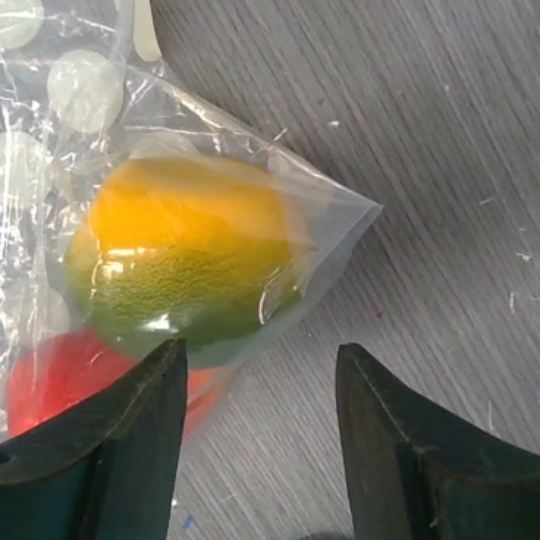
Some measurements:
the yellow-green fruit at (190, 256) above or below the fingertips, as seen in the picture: above
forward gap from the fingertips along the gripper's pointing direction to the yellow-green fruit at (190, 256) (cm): 2.0
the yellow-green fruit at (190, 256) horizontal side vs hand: left
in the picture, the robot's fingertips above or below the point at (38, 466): above
